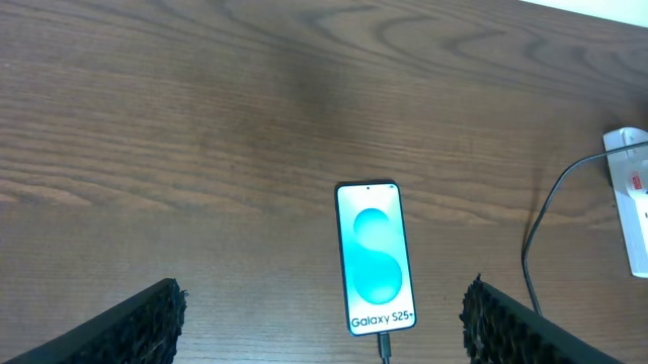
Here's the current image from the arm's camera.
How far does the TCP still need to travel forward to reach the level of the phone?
20 centimetres
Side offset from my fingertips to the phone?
right 5 centimetres
